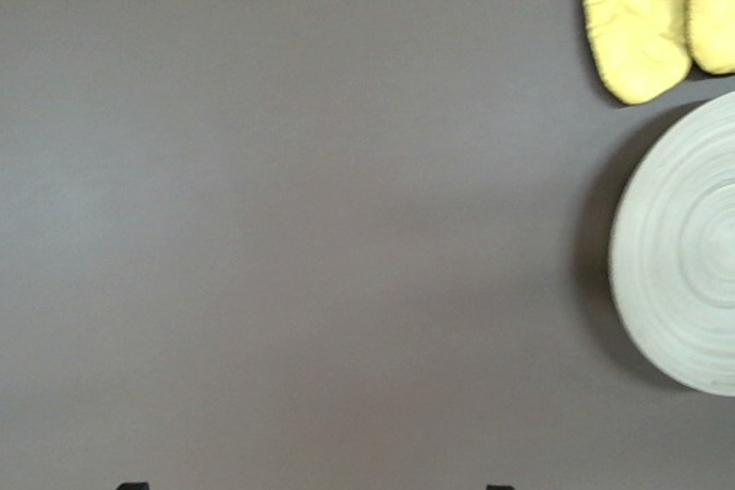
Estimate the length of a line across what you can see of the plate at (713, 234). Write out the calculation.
True size ≈ 28.3 cm
Opposite edges: (712, 101), (712, 393)
Apparent size = 393 − 101 = 292 px
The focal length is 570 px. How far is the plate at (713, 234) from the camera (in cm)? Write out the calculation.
Depth = focal length × true size / apparent size = 570 × 28.3 / 292 = 55.2 cm
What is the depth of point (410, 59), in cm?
51.6
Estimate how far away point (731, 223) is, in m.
0.57
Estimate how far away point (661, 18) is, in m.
0.52
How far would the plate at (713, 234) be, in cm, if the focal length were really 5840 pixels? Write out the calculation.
Depth = focal length × true size / apparent size = 5840 × 28.3 / 292 = 566.0 cm
